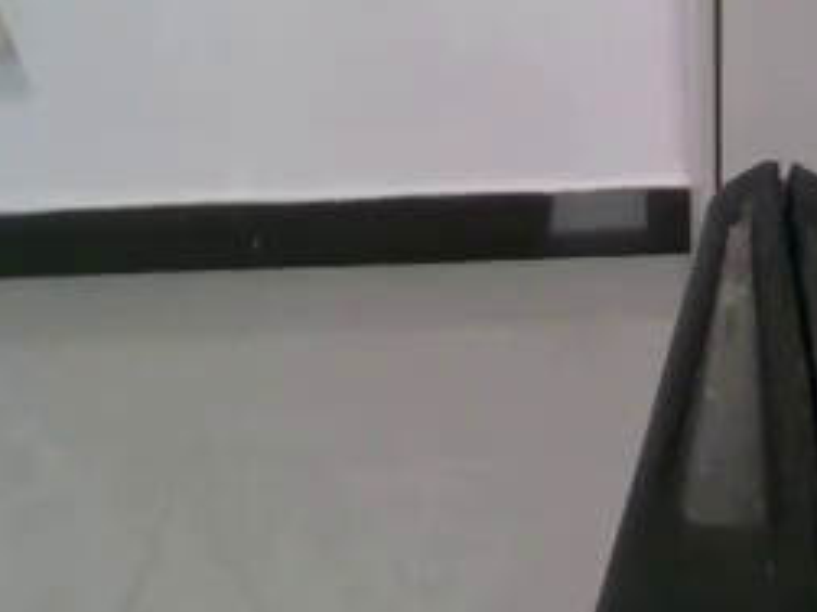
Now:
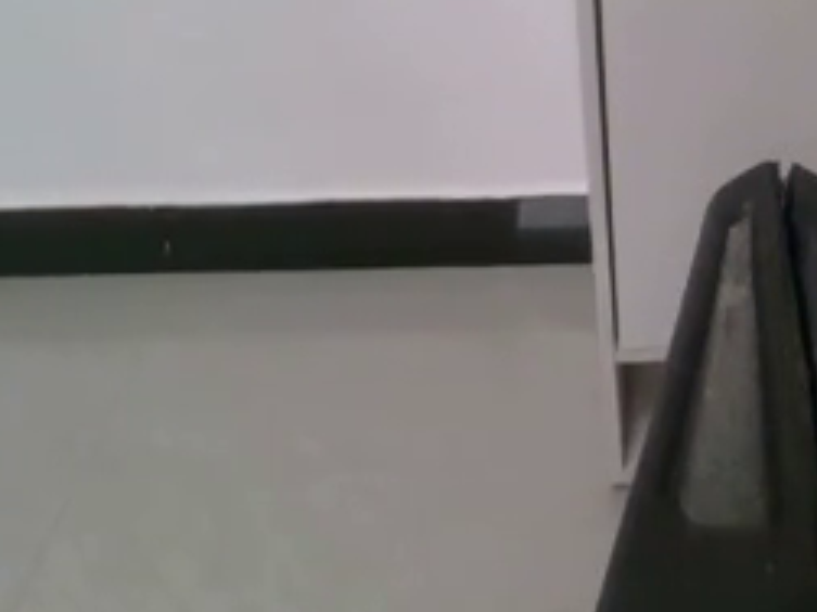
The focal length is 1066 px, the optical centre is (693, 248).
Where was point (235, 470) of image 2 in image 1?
[339, 456]
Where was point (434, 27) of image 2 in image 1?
[523, 23]
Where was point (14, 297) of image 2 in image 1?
[114, 293]
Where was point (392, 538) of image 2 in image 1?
[495, 521]
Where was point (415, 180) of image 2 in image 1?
[501, 173]
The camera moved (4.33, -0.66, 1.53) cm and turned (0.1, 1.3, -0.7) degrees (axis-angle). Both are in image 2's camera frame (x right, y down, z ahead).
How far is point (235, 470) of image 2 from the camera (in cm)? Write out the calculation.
In image 1: (339, 456)
Lens distortion: small
With the camera's turn undone = (339, 456) rotated by (-0.1, -1.3, 0.7) degrees = (309, 455)
Shift in x = 309 - 235 = 74 px
Pixels from centre = 309 - 693 = -384 px
Depth = (focal length * move right - pixels from centre * move ahead) / shift = (1066 * 4.33 - (-384) * 1.53) / 74 = (4615.78 - (-587.52)) / 74 = 5203.3 / 74 = 70.3 cm
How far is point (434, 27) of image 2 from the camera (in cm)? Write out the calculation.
In image 1: (523, 23)
Lens distortion: small
With the camera's turn undone = (523, 23) rotated by (-0.1, -1.3, 0.7) degrees = (501, 22)
Shift in x = 501 - 434 = 67 px
Pixels from centre = 501 - 693 = -192 px
Depth = (focal length * move right - pixels from centre * move ahead) / shift = (1066 * 4.33 - (-192) * 1.53) / 67 = (4615.78 - (-293.76)) / 67 = 4909.54 / 67 = 73.3 cm
